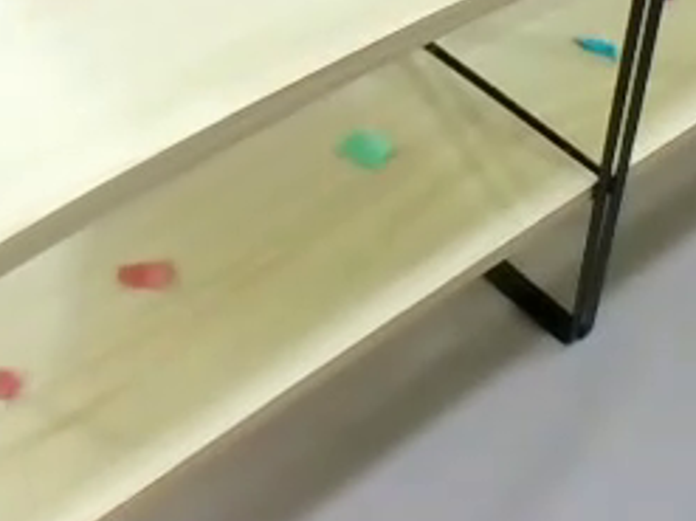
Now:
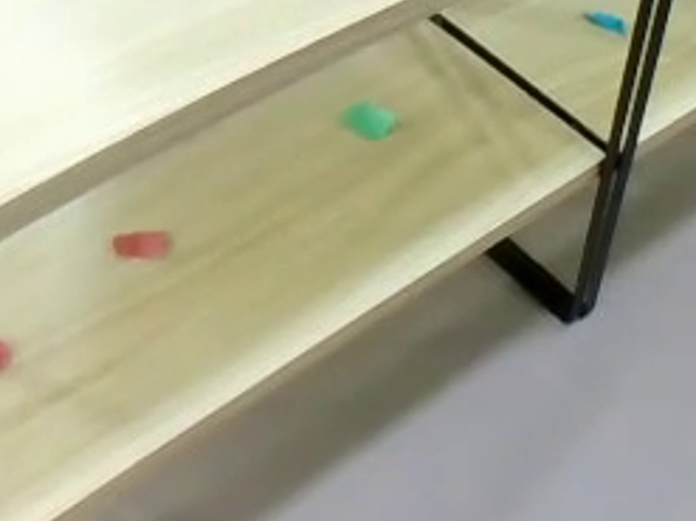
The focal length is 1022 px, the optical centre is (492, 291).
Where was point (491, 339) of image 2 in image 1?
[494, 361]
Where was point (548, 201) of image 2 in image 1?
[543, 224]
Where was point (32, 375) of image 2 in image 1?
[41, 404]
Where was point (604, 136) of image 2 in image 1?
[596, 159]
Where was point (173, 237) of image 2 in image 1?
[177, 268]
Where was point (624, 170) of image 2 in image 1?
[616, 192]
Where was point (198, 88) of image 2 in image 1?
[197, 121]
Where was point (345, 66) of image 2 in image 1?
[342, 95]
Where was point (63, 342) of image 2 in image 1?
[71, 370]
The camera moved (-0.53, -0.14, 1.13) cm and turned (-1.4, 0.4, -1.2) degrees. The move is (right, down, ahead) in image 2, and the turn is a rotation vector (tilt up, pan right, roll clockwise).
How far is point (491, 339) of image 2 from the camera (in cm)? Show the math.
In image 1: (494, 361)
Lens distortion: small
With the camera's turn undone = (494, 361) rotated by (1.4, -0.4, 1.2) degrees = (486, 336)
Disparity in x = 486 − 491 = -5 px, too small to triangulate
Depth by eye ≈ 69.0 cm
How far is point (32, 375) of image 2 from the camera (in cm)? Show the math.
In image 1: (41, 404)
Lens distortion: too large to triangulate
Depth by eye ≈ 46.2 cm
